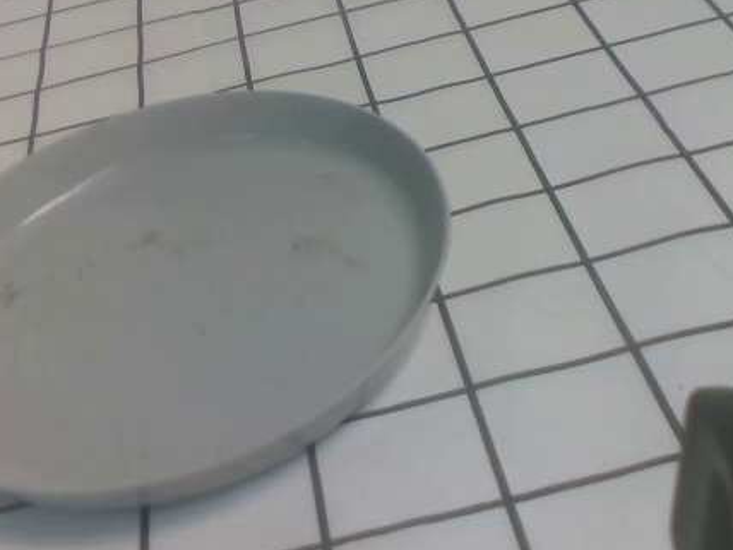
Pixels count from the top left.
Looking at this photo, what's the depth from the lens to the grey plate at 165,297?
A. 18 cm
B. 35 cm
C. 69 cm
B
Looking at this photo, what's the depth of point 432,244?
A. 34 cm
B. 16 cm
A
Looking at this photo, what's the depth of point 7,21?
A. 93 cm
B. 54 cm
B
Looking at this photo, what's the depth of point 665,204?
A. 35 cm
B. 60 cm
A
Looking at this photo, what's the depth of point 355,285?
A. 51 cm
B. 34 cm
B
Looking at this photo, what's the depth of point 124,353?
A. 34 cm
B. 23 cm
A
